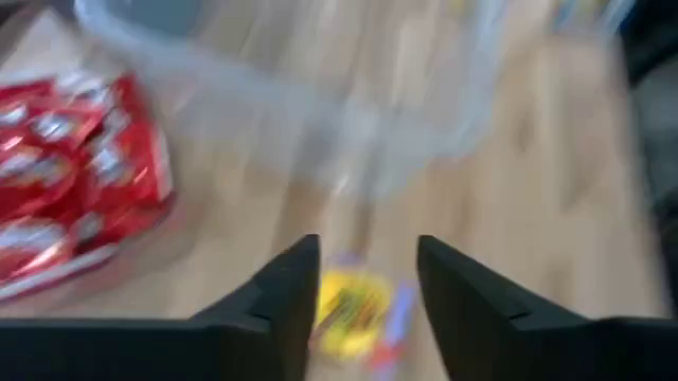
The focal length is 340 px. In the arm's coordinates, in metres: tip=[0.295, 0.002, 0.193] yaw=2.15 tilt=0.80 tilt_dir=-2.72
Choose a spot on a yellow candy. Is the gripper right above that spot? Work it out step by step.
Yellow candy: at (350, 307)
Going straight down, the gripper lands at: (317, 317)
Error right in the picture ≈ 0.028 m
Error up in the picture ≈ 0.008 m
Picture right, in the arm's axes = (cos(yaw), sin(yaw)) = (cos(2.15), sin(2.15)) = (-0.547, 0.837)
Picture up, in the arm's axes = (-sin(yaw), cos(yaw)) = (-0.837, -0.547)
Move = error right × picture right + error up × picture up = 0.028 × (-0.547, 0.837) + 0.008 × (-0.837, -0.547) = (-0.022, 0.019) m
Goal = tip + move = (0.295, 0.002) + (-0.022, 0.019) = (0.273, 0.021) m
Length of the move = √((-0.022)² + 0.019²) = 0.029 m
Lined up (within 0.02 m)? 0.029 ≥ 0.02, so no
